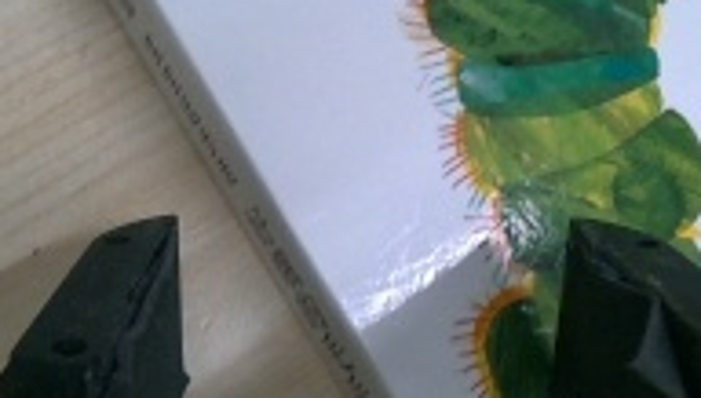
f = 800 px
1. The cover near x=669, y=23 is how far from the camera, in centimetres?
13.5
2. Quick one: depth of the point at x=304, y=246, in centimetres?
10.3
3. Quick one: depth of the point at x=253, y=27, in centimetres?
10.6
